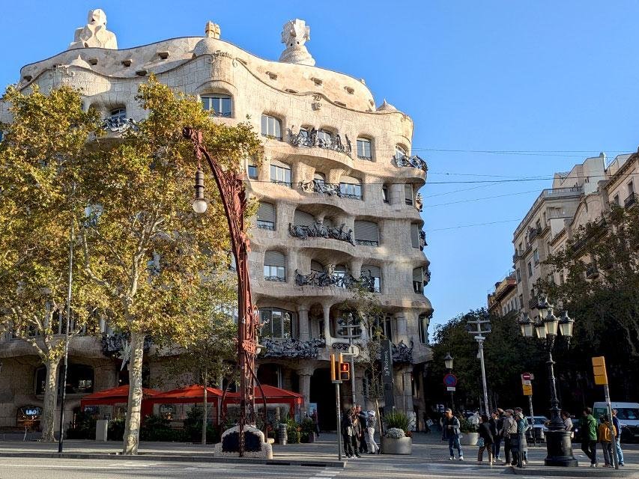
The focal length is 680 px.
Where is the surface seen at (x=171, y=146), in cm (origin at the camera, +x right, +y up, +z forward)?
(-520, 328, 2392)

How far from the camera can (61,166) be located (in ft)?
86.2

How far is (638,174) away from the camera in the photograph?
45.6 m

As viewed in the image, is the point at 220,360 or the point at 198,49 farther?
the point at 198,49

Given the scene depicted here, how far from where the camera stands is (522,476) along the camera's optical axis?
16.1 meters

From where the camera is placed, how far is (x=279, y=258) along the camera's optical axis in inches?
1673

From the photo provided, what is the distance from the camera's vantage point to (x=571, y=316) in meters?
39.1

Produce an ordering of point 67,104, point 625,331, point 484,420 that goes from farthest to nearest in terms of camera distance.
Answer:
point 625,331 > point 67,104 > point 484,420

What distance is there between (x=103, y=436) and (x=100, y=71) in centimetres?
2655

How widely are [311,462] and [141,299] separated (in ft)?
26.6

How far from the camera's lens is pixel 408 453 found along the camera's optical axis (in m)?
23.5

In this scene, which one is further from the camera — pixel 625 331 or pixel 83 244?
pixel 625 331

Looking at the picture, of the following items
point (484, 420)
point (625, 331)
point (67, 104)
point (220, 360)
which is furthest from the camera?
point (625, 331)

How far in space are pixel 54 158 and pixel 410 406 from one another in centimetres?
2915

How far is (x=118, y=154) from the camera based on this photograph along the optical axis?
76.9ft

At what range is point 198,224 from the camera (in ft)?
82.8

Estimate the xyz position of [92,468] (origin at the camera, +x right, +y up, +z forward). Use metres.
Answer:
(-5.64, -5.70, 16.88)

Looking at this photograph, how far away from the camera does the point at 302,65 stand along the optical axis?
2025 inches

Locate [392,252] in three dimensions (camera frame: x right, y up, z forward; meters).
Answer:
(5.10, -0.91, 47.13)

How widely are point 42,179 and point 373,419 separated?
14750mm

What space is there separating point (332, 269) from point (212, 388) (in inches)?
610

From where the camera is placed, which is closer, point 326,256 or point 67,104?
point 67,104

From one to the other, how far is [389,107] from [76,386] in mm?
29918
